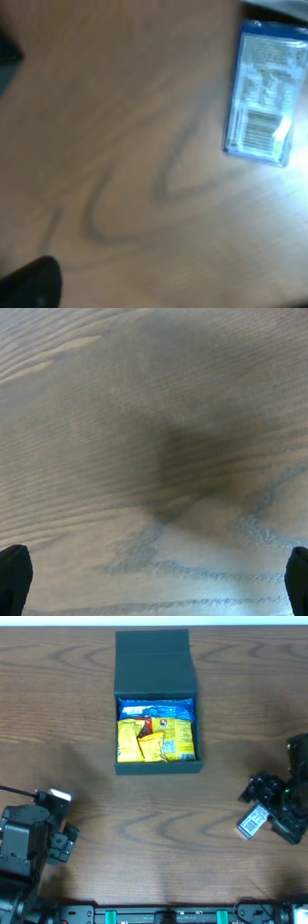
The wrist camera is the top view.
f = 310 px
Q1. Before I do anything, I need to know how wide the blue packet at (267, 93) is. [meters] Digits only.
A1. 0.035

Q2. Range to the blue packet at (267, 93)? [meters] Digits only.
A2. 0.160

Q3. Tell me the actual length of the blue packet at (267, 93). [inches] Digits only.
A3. 2.9

